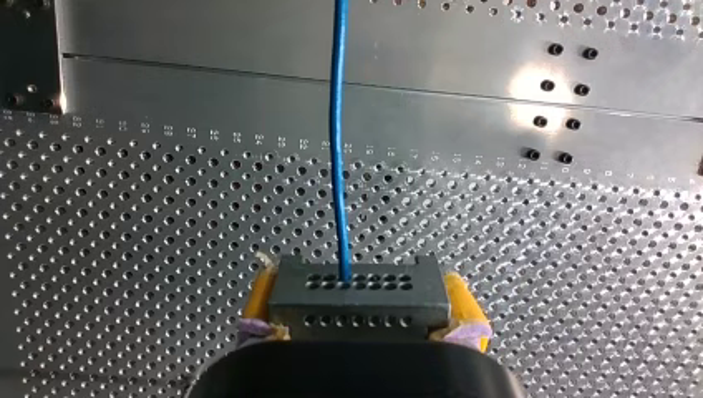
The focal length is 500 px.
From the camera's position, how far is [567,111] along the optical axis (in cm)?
44.1

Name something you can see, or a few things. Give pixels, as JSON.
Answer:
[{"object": "blue cable", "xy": [339, 131]}, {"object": "grey connector block", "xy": [357, 287]}]

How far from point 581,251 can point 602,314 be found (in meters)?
0.075

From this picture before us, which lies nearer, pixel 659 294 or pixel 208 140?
pixel 208 140

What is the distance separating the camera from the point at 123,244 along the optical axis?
47.6cm

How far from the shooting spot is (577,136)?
1.469 ft

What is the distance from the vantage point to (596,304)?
1.639 feet

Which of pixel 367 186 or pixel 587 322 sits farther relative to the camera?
pixel 587 322

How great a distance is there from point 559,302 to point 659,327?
0.357 feet

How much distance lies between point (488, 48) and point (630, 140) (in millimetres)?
155

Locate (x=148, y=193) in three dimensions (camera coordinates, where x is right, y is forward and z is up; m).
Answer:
(-0.189, 0.461, 0.018)

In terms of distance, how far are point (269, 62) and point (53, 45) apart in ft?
0.585

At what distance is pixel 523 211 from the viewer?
46.9 centimetres

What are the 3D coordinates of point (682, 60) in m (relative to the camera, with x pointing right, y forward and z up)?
(0.282, 0.428, 0.131)

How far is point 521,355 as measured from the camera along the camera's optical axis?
1.698 ft

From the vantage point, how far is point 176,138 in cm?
44.5

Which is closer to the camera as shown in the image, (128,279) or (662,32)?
(662,32)

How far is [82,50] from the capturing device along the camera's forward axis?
0.422 meters
